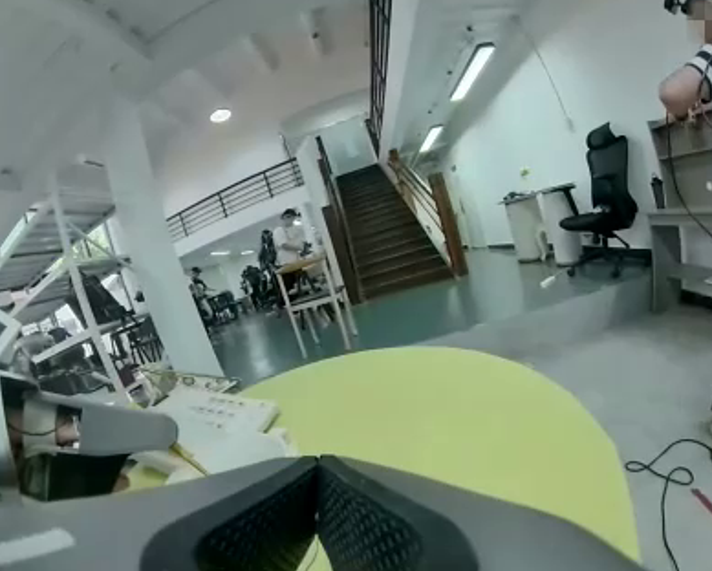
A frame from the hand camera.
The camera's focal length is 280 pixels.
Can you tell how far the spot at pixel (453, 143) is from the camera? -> It's about 441.3 cm away.
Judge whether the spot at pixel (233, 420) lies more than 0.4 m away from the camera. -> no
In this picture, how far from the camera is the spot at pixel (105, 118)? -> It's about 138.1 cm away.
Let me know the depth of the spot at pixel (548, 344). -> Looks like 160.7 cm.
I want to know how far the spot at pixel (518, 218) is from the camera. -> About 288.0 cm.
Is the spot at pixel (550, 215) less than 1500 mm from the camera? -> no
